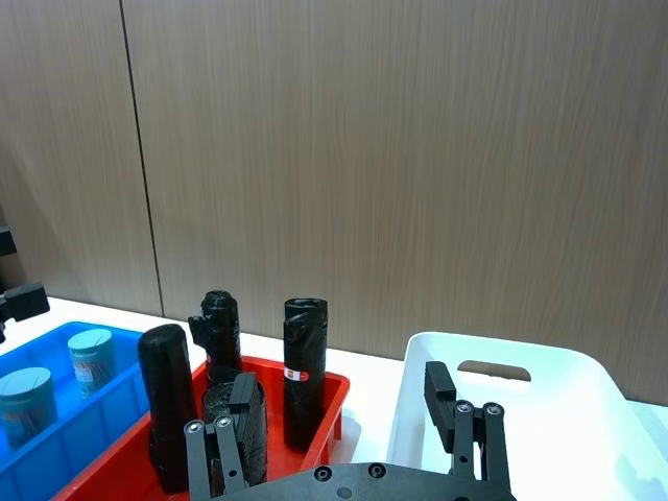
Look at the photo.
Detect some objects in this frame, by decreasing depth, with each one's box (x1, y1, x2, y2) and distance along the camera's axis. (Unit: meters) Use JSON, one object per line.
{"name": "light blue canister", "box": [68, 329, 114, 399], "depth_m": 0.493}
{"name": "black plastic-wrapped cylinder", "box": [188, 290, 241, 387], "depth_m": 0.440}
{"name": "white plastic bin", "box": [387, 332, 668, 501], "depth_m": 0.434}
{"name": "black plastic-wrapped cylinder", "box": [284, 299, 328, 450], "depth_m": 0.412}
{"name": "blue plastic bin", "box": [0, 323, 148, 501], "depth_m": 0.412}
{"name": "light blue canister", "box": [0, 367, 57, 450], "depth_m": 0.412}
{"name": "red plastic bin", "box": [55, 357, 350, 501], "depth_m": 0.362}
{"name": "black plastic-wrapped cylinder", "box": [138, 325, 197, 493], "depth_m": 0.352}

